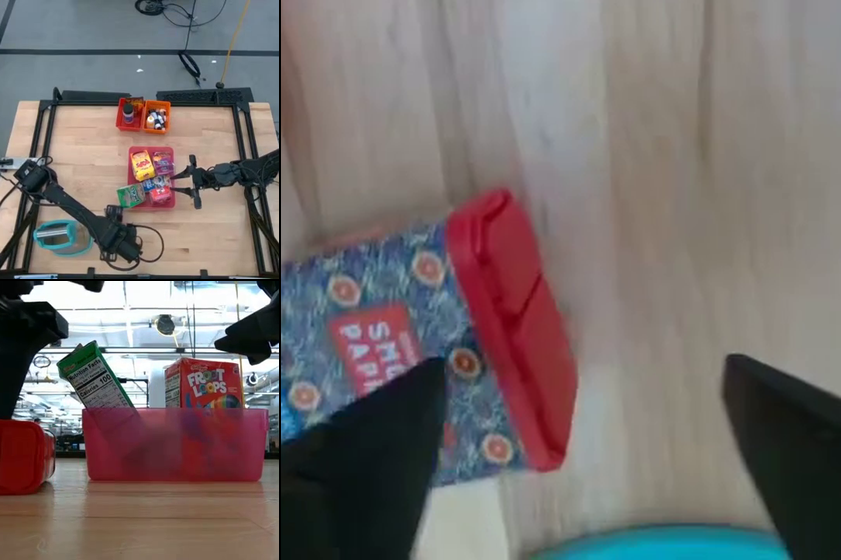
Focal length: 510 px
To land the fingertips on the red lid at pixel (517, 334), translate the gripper 1.4 cm left, 0.7 cm up and 0.5 cm forward.
